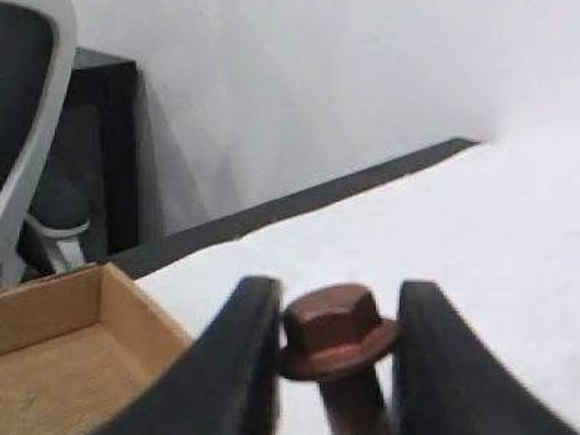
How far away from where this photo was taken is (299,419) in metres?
0.403

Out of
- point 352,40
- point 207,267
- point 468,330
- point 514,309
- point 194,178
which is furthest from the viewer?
point 194,178

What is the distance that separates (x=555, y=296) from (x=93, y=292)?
12.16 inches

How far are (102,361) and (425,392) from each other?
0.397m

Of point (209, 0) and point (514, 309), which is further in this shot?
point (209, 0)

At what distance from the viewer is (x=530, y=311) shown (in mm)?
483

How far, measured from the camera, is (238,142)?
4.059 feet

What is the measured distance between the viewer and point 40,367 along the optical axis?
1.511ft

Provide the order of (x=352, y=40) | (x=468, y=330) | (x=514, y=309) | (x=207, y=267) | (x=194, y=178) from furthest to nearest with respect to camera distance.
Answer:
1. (x=194, y=178)
2. (x=352, y=40)
3. (x=207, y=267)
4. (x=514, y=309)
5. (x=468, y=330)

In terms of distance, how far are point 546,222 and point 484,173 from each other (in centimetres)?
12.6

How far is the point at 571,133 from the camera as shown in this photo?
774mm

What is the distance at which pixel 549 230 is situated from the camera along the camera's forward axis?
1.948ft

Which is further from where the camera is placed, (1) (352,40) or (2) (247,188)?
(2) (247,188)

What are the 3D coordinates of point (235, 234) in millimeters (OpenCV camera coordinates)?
(-46, 14, 628)

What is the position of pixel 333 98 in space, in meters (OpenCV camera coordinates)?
(0.062, -0.169, 1.026)

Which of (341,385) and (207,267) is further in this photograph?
(207,267)

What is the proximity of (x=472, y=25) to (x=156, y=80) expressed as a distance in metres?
0.736

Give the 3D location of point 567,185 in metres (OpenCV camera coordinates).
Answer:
(0.260, -0.030, 0.677)

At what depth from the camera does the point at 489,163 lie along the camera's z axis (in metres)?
0.747

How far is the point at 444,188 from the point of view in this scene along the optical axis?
0.691m

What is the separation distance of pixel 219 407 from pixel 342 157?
3.226ft

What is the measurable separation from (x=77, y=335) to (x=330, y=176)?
63.7 centimetres

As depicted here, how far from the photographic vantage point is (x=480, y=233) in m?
0.597
